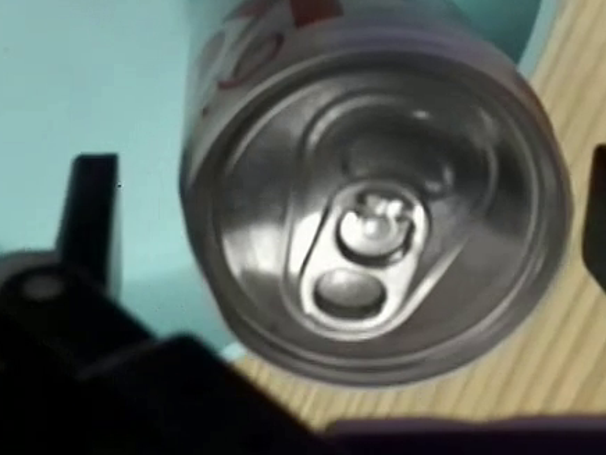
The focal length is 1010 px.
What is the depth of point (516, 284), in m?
0.15
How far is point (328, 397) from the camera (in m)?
0.28
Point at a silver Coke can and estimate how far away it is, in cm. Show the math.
Location: (377, 185)
Opposite edges: (187, 227), (517, 74)
Apparent span = sqrt((517 - 187)**2 + (227 - 74)**2) = 364 px
Actual span ~ 5.1 cm
Distance from the camera = focal length * actual span / apparent span = 1010 * 5.1 / 364 = 14.2 cm
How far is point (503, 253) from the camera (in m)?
0.14
